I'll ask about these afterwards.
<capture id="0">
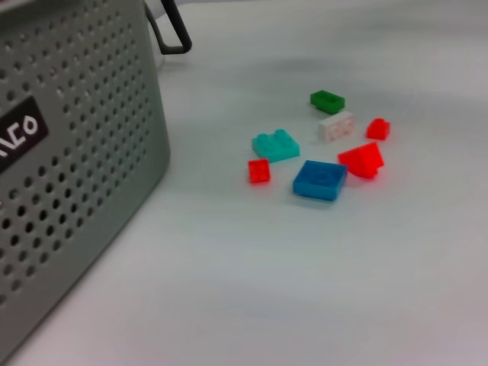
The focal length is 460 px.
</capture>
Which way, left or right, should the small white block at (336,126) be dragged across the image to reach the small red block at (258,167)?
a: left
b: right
a
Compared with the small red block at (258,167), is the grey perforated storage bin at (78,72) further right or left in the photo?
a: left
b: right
a
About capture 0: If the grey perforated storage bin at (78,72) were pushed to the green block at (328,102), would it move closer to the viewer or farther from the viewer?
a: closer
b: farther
b
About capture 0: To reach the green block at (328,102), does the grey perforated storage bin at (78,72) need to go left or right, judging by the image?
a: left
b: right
b
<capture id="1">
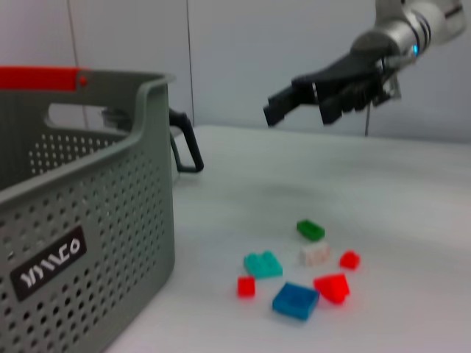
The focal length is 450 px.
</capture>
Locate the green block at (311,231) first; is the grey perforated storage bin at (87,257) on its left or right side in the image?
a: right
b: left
b
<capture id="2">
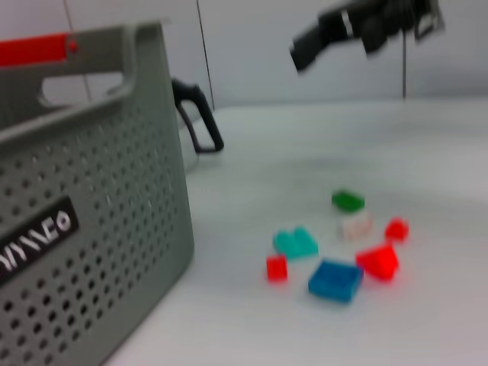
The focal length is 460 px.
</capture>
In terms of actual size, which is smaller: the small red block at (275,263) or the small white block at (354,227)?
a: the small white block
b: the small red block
b
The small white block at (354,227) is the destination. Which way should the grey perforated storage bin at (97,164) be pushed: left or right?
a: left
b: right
b
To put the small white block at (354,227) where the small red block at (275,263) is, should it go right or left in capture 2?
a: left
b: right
a
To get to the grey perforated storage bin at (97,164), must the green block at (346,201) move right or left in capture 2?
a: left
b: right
a
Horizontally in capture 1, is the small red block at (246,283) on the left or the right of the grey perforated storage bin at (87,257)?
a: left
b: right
b
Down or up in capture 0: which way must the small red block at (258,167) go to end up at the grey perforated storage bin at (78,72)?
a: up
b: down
a
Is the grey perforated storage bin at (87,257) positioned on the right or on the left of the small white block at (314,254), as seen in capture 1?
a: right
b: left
b
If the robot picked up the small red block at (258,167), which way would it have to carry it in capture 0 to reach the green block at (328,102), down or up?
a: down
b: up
b
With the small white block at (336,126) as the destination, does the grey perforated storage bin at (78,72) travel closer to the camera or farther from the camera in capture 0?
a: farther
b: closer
a
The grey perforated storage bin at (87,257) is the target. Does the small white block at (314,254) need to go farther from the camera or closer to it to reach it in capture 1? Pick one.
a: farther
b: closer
b
